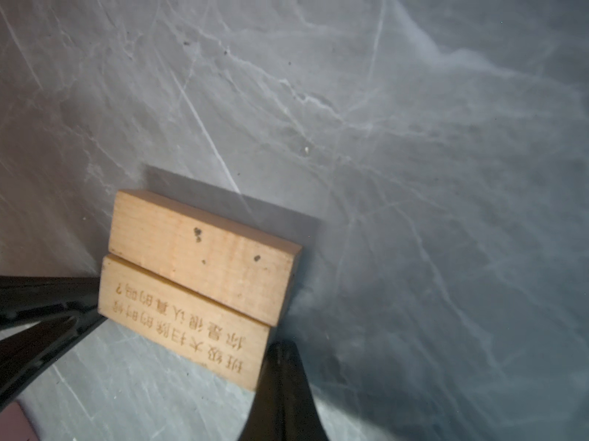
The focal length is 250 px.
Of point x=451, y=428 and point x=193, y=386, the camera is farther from point x=193, y=386.
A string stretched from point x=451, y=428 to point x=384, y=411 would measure 0.021 metres.
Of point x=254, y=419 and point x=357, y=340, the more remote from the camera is point x=357, y=340.
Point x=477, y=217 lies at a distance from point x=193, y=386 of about 0.130 metres.
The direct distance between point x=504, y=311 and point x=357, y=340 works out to 0.046 metres.
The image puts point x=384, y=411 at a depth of 0.093 metres.
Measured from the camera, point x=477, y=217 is 0.079 metres away.
